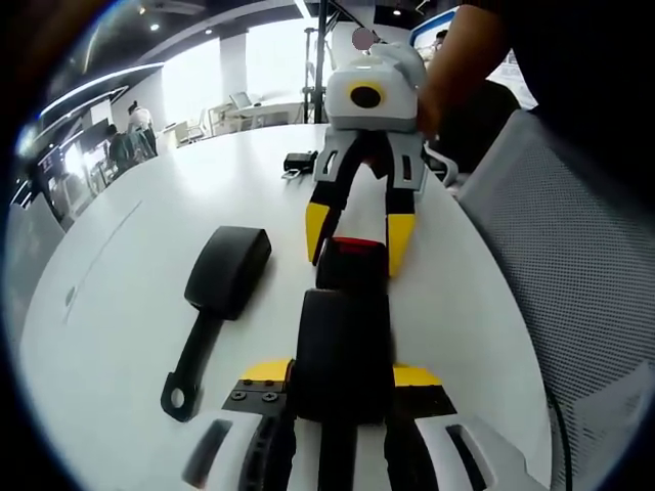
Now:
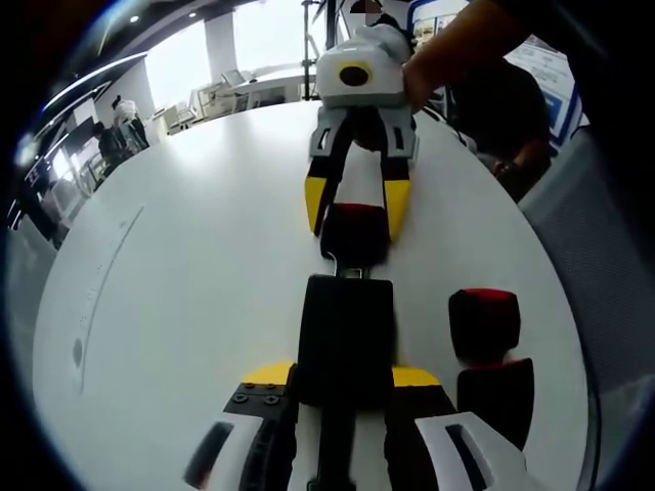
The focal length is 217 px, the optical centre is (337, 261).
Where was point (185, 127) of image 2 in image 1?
[193, 142]
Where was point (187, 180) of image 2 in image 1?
[179, 181]
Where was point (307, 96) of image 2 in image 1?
[307, 122]
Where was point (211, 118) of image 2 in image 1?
[218, 135]
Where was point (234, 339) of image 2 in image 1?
[175, 269]
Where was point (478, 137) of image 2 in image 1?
[456, 156]
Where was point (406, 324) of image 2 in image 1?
[285, 265]
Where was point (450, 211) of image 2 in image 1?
[365, 197]
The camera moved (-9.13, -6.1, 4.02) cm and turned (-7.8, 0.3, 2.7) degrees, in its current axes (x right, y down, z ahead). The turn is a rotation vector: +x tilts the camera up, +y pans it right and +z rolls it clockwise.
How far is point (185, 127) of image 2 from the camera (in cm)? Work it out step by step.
In image 1: (193, 142)
Lens distortion: too large to triangulate
Depth by eye ~ 246.5 cm
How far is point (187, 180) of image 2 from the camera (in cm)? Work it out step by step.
In image 1: (179, 181)
Lens distortion: too large to triangulate
Depth by eye ~ 25.6 cm
